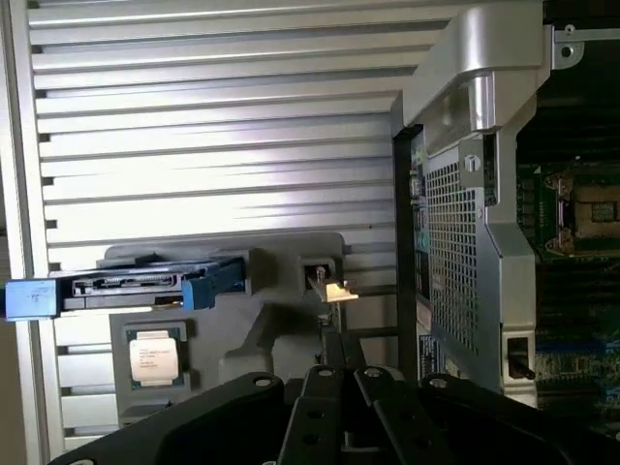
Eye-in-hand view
Operator: Is the surface at x=209, y=186 farther from the camera than the surface at x=529, y=91, or is it the other way around? Tell me briefly.
Robot: The surface at x=209, y=186.
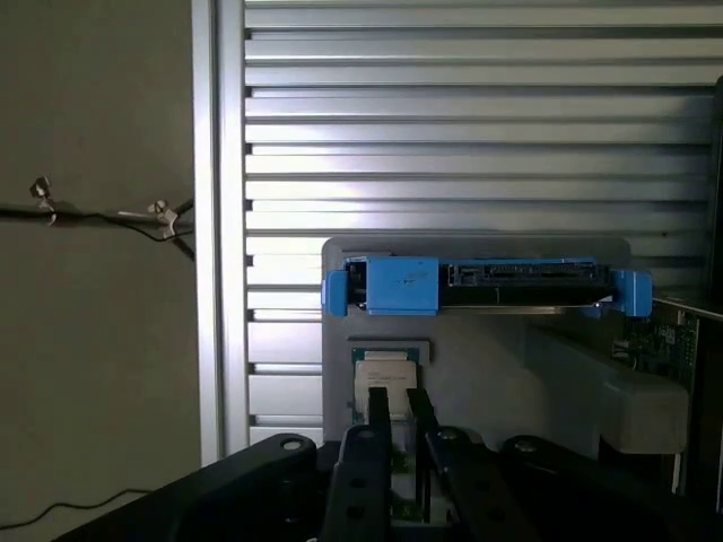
Operator: Is the surface at x=476, y=481 farther from the camera than the surface at x=547, y=271, or is it the other way around? Tell me briefly.
Robot: The surface at x=547, y=271.
